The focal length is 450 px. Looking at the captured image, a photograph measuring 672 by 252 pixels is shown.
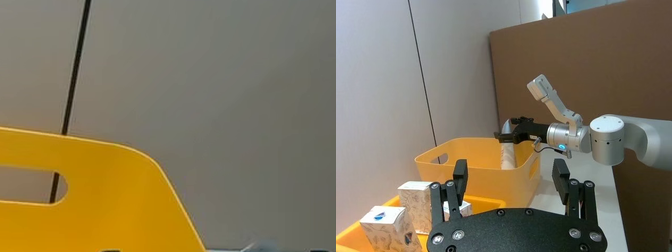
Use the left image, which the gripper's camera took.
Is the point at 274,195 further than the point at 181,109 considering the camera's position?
Yes

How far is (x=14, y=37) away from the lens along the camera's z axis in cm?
32.5

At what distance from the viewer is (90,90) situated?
1.160 feet

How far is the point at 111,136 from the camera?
0.38 metres

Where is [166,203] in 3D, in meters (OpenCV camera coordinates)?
(-0.001, 0.054, 0.308)

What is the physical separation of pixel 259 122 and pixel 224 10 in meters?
0.10

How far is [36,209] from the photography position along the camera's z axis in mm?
351

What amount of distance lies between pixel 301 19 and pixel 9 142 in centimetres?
24.7

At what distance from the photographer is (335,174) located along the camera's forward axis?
17.70 inches

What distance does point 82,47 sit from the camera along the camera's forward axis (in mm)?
339

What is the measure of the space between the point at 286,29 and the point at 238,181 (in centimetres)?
14.5

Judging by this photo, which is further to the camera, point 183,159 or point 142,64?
point 183,159

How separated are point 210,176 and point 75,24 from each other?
0.18 metres

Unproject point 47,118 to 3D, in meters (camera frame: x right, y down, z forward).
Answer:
(-0.094, -0.005, 0.355)

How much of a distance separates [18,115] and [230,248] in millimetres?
255

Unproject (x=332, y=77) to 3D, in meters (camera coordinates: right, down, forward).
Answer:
(0.147, -0.043, 0.399)

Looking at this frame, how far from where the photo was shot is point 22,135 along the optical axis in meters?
0.33

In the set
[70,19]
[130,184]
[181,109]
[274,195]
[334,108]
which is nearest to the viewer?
[70,19]

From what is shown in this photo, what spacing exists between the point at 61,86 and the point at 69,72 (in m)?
0.01

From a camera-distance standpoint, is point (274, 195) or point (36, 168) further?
point (274, 195)

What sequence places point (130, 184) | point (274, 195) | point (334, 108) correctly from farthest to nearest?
point (274, 195)
point (334, 108)
point (130, 184)

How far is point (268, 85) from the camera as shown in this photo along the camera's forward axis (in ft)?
1.27

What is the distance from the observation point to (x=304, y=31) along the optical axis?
375 millimetres
